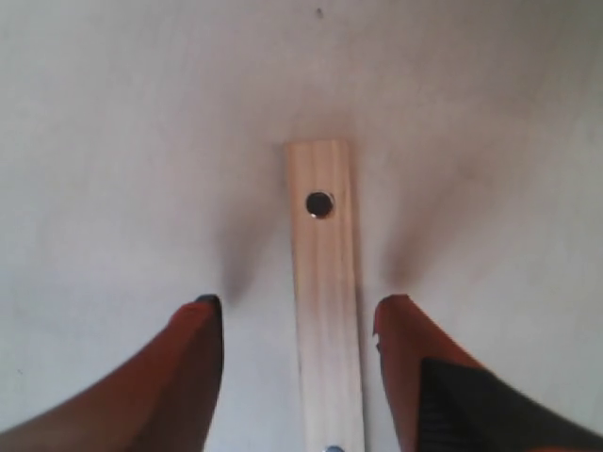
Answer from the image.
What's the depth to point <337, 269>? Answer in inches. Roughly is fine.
Depth: 5 in.
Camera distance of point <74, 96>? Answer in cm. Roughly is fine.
The camera is 13 cm from point <74, 96>.
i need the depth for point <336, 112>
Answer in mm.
The depth is 134 mm.
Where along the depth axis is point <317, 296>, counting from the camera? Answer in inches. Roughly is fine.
Maybe 5 in.
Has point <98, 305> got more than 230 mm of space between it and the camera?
No.
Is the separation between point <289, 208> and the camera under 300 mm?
Yes.
